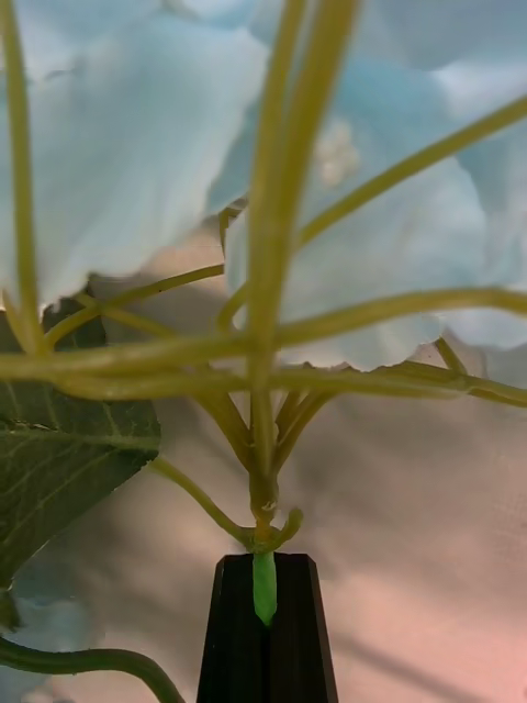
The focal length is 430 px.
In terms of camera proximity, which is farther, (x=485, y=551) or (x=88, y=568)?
(x=88, y=568)

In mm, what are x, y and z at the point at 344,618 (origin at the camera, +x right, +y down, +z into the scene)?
(22, 68, 109)

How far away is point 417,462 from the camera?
0.305 feet

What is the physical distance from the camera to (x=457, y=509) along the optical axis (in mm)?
94

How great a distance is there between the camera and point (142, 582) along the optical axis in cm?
12.5

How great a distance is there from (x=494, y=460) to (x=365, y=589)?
4.5 centimetres

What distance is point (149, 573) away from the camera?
0.12m

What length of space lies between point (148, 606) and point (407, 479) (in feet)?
0.29

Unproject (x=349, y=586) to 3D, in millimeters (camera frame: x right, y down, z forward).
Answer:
(23, 58, 106)

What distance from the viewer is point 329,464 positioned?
0.316 feet

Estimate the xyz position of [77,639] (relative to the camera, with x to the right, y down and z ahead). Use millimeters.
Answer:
(-59, 94, 140)

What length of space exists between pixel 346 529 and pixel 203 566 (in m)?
0.04

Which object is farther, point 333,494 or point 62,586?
point 62,586

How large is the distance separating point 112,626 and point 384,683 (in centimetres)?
8.2

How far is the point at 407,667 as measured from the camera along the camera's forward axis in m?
0.11

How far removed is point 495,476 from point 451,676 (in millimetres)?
58

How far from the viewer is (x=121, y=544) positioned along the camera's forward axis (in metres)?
0.12

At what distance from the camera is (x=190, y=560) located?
0.386 feet

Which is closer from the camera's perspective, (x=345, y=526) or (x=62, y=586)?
(x=345, y=526)

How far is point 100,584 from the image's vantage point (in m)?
0.13
